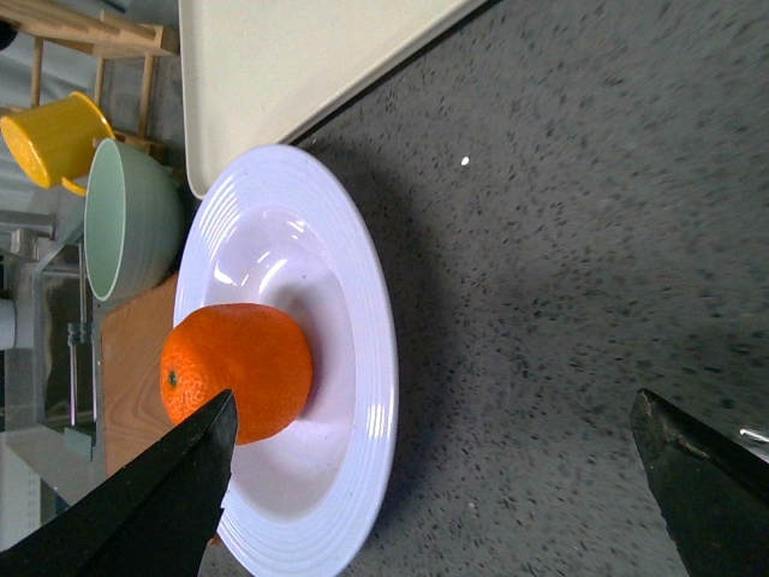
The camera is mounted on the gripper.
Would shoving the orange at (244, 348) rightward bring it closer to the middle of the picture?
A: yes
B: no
A

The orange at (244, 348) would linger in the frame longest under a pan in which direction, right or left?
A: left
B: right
A

